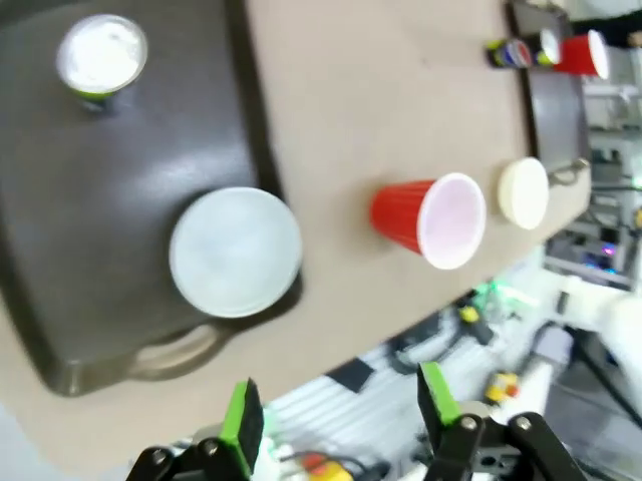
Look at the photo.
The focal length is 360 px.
Find the distance between the spot at (225, 156) and the camera. (in mm) Roughly is fine.
337
Taking 300 millimeters as the threshold, is the can seen at (101, 55) beyond it from the camera?
no
Can you tell how far the spot at (488, 74) is from the camera in mm? Roughly is fine.
526
The spot at (46, 280) is how far from the camera in mm? Roughly is fine.
262
Depth of the spot at (79, 19) from the viewer in mm? Roughly is fine.
217
Check: the spot at (190, 70) nearer than 500 millimeters to camera?
yes
I'd like the distance from the camera to the spot at (21, 93). (in mm) Roughly is fine.
209
